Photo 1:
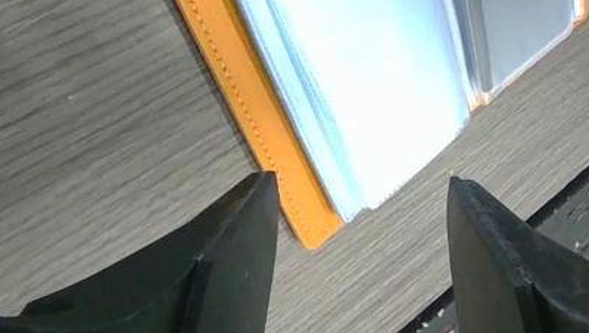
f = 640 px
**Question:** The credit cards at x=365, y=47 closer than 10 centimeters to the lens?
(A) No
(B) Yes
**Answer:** (A)

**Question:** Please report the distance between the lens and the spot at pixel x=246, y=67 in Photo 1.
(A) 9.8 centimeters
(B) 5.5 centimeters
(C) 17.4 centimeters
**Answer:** (C)

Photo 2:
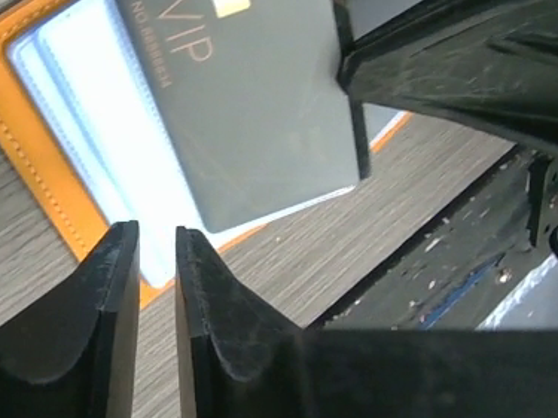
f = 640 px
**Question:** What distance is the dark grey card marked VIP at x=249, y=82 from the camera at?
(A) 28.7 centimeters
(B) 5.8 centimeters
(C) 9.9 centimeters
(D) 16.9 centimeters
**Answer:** (D)

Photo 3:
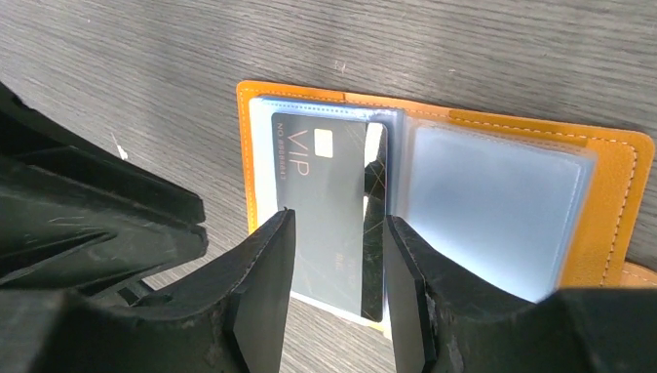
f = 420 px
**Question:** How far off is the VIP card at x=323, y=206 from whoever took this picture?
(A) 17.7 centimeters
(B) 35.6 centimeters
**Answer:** (A)

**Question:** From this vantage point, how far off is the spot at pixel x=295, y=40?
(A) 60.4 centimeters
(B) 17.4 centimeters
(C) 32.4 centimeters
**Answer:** (B)

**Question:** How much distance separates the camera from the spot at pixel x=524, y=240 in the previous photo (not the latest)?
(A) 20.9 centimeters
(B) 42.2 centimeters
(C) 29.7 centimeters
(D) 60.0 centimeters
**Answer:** (B)

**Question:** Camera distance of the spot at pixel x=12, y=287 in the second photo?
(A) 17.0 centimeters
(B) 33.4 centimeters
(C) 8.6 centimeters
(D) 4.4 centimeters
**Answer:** (A)

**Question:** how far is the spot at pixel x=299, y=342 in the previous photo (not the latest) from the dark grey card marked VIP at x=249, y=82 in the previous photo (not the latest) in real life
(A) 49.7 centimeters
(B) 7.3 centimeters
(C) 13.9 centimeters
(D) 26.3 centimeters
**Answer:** (C)

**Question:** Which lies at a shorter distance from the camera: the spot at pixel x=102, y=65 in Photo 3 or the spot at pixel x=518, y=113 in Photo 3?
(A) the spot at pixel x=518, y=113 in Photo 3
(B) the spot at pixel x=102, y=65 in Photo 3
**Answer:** (A)

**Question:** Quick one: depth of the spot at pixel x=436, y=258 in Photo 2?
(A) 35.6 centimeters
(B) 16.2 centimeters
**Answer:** (A)

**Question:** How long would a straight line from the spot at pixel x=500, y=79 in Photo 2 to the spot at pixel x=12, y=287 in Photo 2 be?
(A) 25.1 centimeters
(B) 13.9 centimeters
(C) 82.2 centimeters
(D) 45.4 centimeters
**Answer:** (B)

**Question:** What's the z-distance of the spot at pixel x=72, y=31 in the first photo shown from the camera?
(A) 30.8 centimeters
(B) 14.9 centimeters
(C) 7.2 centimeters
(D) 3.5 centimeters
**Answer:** (B)

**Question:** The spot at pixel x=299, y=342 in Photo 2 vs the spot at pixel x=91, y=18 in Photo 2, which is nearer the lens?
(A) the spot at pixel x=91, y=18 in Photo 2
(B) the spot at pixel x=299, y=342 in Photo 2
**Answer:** (B)

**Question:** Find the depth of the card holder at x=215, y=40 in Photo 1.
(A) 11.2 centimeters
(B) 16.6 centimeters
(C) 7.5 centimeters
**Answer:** (B)

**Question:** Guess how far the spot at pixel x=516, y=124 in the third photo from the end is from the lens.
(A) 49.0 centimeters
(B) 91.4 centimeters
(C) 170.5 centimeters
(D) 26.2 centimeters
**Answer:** (D)

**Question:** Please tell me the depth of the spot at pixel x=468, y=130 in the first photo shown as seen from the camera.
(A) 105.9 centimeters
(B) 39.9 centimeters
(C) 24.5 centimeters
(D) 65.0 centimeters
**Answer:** (C)

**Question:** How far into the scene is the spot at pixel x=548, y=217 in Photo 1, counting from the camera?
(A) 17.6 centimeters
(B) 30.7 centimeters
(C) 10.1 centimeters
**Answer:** (B)

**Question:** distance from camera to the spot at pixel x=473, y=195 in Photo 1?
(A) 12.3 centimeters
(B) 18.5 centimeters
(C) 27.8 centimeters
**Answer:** (A)

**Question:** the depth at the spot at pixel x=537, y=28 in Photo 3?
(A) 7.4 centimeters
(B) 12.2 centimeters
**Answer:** (B)

